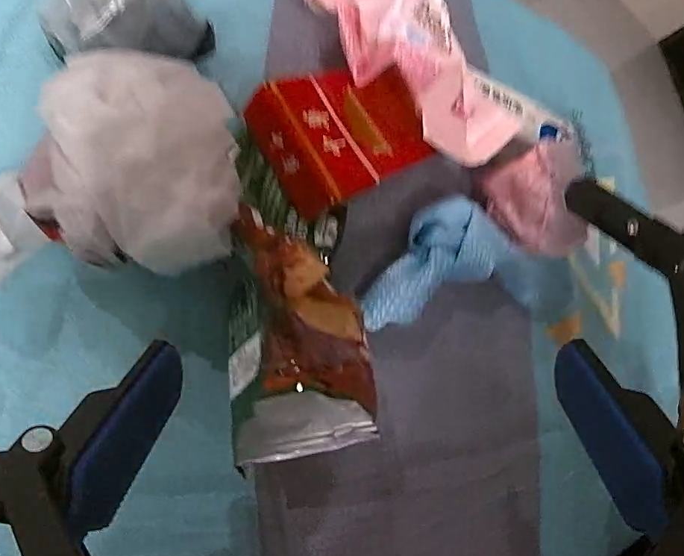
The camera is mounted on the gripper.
distant one of the pink wrapper @ 414,35, the brown snack bag @ 302,333	The pink wrapper.
distance camera to the blue cloth @ 444,259	206 millimeters.
range delta the red box @ 339,132 minus the grey crumpled bag @ 138,162	67 millimeters.
distance camera to pixel 492,450	230 millimeters.
